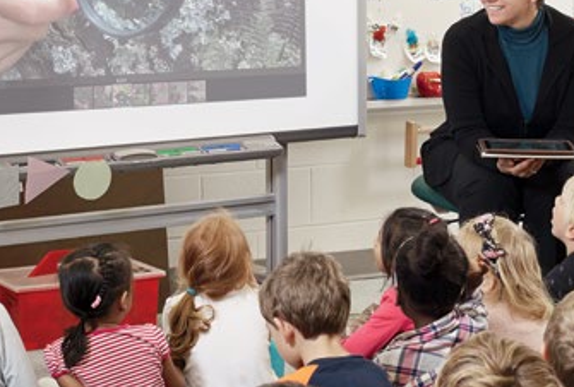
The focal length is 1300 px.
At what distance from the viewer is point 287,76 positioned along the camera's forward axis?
4.14 m

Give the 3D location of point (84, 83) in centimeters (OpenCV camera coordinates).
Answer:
(-59, -33, 382)

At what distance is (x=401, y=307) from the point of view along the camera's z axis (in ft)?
8.77

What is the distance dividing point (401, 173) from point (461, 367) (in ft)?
10.2

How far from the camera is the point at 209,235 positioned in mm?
3169

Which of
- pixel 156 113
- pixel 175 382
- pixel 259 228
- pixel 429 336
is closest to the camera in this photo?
pixel 429 336

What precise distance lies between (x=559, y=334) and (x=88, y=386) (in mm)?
1164

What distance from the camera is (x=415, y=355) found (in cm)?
258

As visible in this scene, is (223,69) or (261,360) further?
(223,69)

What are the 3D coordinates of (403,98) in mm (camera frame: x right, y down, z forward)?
(443, -361, 4905)

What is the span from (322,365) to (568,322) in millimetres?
441

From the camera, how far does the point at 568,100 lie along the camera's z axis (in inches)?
146

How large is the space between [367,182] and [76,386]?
2274 mm

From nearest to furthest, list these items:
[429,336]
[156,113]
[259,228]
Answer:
[429,336], [156,113], [259,228]

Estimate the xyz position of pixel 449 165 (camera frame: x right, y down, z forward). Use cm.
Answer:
(48, -8, 378)

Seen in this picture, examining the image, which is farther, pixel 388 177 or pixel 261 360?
pixel 388 177

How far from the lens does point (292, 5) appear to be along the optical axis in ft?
13.5

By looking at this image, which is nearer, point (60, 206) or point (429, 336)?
point (429, 336)

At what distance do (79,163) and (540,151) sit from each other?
1322mm

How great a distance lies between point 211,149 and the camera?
396 centimetres

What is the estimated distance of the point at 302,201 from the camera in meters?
4.97

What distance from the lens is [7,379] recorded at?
298cm

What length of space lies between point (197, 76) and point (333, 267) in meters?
1.59
